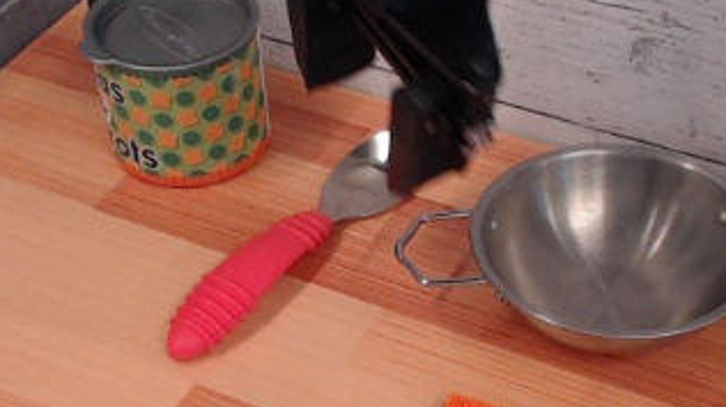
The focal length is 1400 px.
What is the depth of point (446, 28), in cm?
38.7
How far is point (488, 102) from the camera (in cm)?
40.4
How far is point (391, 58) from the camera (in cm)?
41.3
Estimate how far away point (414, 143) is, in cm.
40.2
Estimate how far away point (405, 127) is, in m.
0.40
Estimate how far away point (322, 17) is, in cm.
43.8
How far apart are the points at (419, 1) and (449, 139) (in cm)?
4.1
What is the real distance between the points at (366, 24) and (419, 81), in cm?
3.5
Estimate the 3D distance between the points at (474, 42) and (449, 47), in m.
0.007
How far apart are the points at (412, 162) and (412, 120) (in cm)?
1.8
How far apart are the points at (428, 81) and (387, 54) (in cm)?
2.6
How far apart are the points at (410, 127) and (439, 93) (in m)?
0.01
